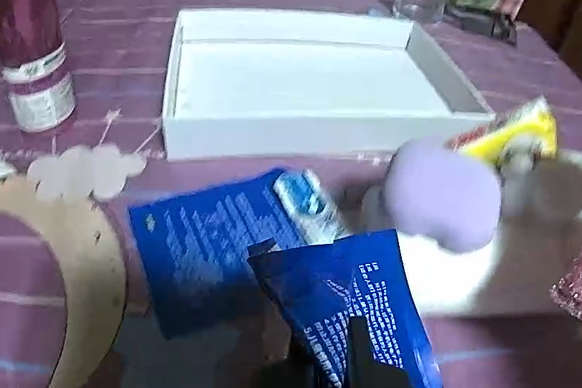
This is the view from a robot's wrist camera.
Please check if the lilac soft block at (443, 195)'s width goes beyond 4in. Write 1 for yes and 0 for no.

0

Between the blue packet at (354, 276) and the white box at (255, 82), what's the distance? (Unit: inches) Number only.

12.5

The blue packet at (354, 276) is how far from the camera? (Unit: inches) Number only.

4.6

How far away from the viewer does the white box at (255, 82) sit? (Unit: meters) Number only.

0.393

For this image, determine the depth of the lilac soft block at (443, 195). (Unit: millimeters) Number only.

209

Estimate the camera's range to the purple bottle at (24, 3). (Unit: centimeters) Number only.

22.6

